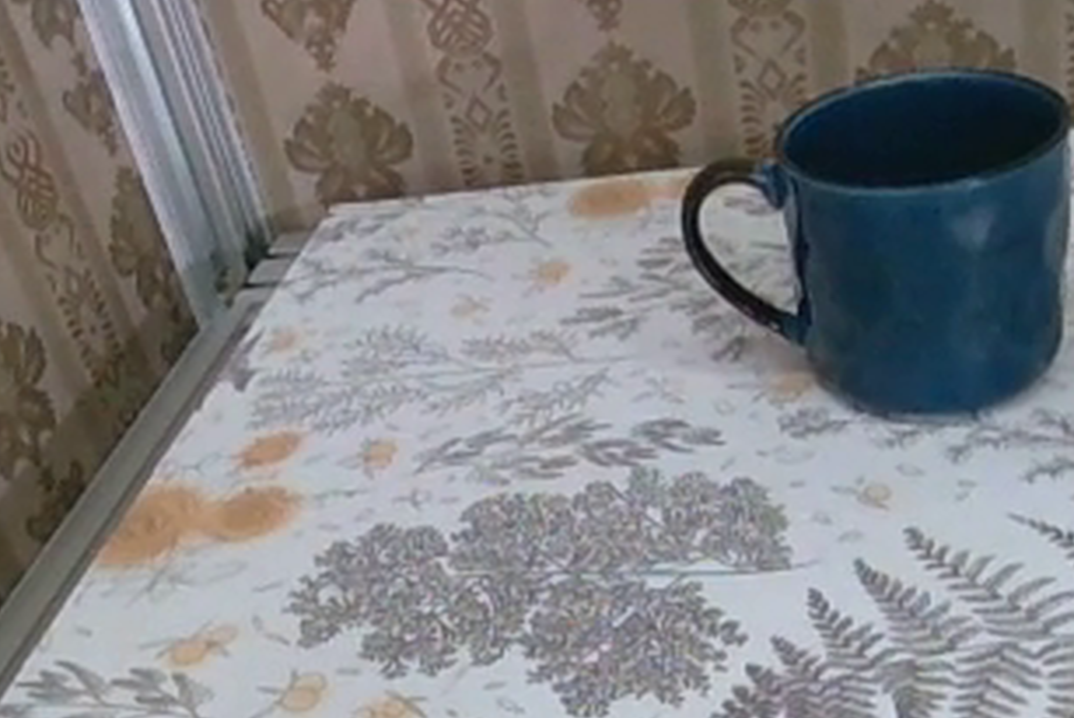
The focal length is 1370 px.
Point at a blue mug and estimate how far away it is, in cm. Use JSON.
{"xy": [911, 229], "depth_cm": 39.5}
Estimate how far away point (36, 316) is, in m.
0.59
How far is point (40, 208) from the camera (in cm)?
60.1
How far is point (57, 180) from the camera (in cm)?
61.4
